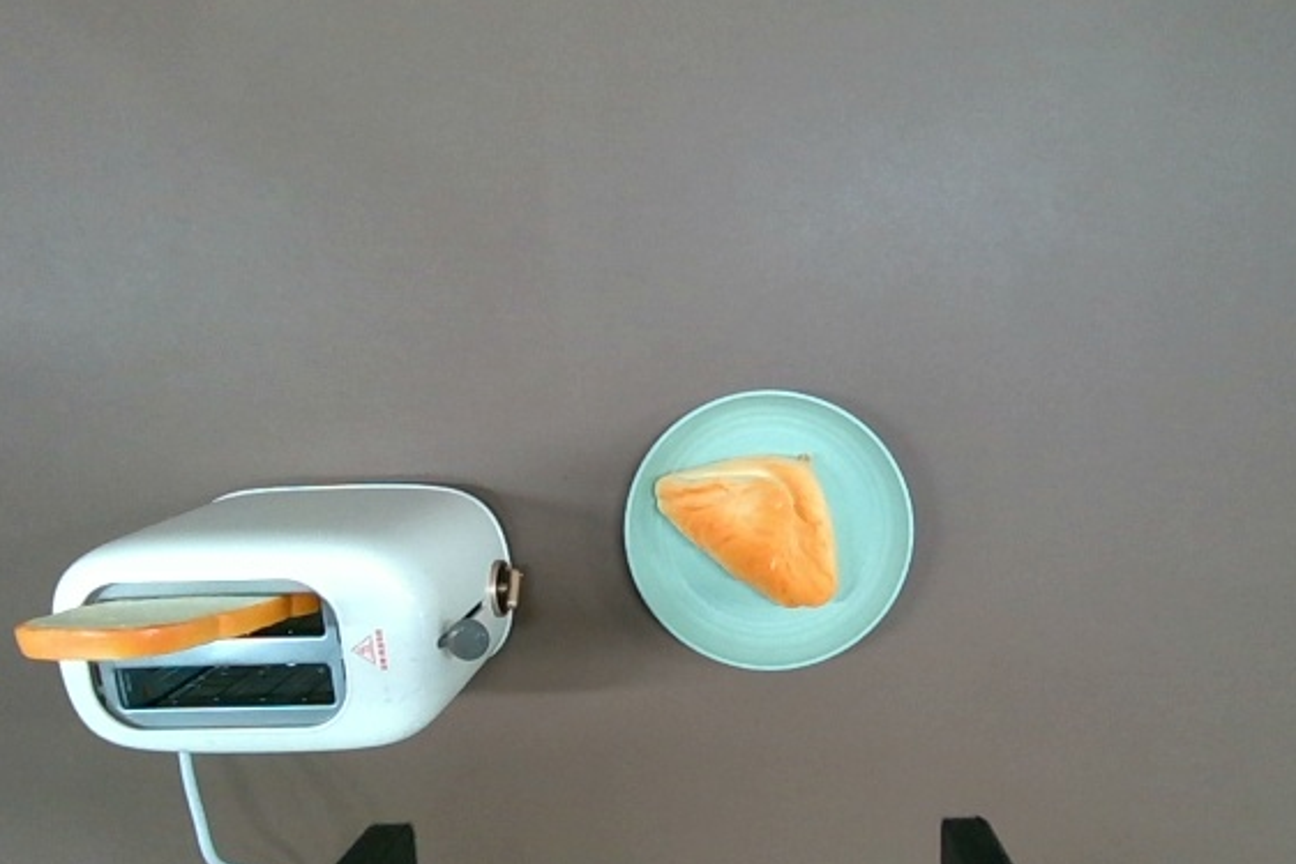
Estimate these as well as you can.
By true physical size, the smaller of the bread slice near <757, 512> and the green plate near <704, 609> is the bread slice.
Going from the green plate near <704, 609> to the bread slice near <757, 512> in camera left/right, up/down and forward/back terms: 4 cm to the right, 7 cm up and 6 cm back.
